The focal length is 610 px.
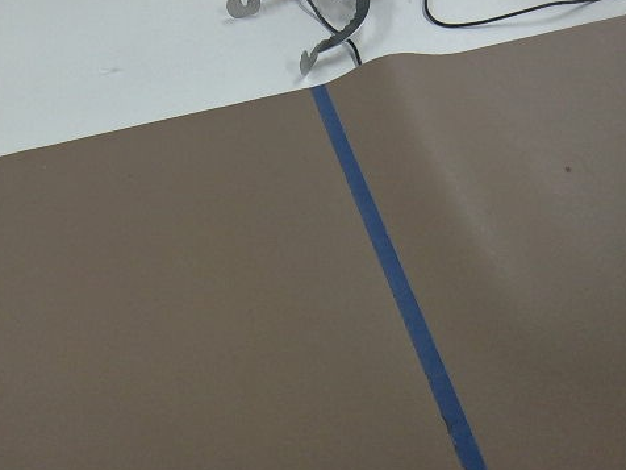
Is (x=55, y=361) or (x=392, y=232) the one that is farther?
(x=392, y=232)

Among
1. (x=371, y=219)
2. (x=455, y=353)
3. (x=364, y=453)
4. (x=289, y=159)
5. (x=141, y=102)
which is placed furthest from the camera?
(x=141, y=102)

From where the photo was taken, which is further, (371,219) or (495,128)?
(495,128)

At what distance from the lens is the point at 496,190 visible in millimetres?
351

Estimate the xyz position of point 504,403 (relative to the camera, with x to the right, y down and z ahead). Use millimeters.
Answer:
(88, 78, 280)

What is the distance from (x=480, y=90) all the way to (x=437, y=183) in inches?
3.38

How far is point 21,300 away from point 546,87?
34.1 centimetres

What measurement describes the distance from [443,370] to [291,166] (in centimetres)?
15.3

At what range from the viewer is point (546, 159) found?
36.2 cm

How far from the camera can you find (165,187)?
0.367 m

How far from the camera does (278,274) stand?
1.075 feet

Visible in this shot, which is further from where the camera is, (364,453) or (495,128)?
(495,128)

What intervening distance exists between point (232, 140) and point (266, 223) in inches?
2.74

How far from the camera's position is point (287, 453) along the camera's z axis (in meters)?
0.274

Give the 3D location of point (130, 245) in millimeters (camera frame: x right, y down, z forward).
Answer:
(-102, 6, 345)

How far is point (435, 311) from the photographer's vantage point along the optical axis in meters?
0.309

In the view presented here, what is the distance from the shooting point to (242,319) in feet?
1.029

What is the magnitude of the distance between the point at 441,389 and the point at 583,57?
260 millimetres

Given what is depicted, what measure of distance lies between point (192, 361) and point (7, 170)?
184 millimetres

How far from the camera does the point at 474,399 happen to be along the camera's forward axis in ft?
0.923

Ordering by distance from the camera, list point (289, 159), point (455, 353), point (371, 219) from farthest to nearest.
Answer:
point (289, 159) → point (371, 219) → point (455, 353)

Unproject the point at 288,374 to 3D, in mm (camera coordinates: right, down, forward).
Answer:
(-12, 68, 295)

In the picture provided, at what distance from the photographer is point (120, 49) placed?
60.6 centimetres
